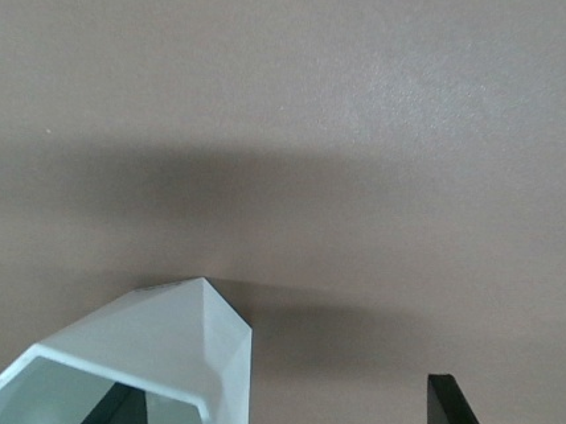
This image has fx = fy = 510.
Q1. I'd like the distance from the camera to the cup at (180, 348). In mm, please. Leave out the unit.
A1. 170

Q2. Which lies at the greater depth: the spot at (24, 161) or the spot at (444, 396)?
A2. spot at (24, 161)

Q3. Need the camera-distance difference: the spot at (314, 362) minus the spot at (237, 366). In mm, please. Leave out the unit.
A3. 33

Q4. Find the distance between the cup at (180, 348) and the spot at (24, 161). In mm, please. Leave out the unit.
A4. 117

